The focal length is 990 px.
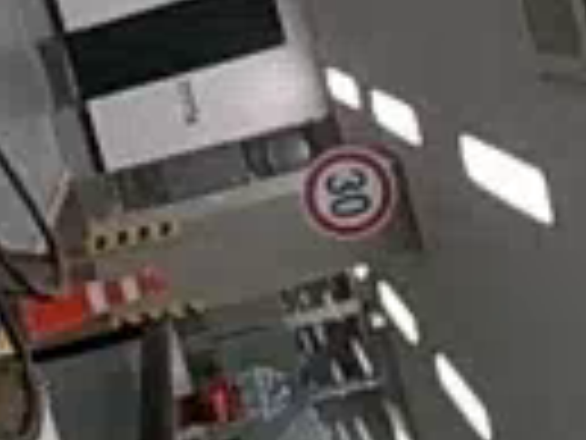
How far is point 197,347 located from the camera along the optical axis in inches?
425.48

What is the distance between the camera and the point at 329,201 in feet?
16.335

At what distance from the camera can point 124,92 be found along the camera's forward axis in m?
8.992

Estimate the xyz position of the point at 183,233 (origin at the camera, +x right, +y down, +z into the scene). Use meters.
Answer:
(-0.903, 0.111, 8.063)

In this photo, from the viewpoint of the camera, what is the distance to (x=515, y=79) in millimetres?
5125

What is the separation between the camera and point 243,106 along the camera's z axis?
9.133 meters

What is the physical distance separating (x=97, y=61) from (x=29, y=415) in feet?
25.373

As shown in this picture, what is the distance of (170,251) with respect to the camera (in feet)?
26.467

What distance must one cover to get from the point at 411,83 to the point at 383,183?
2.168 meters

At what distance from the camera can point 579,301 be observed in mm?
5323

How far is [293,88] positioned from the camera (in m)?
9.175

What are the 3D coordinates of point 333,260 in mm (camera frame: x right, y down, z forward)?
(267, 313, 8167)

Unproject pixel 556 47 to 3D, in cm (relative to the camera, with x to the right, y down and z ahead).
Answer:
(105.1, -73.0, 445.1)

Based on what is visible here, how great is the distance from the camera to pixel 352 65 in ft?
28.732
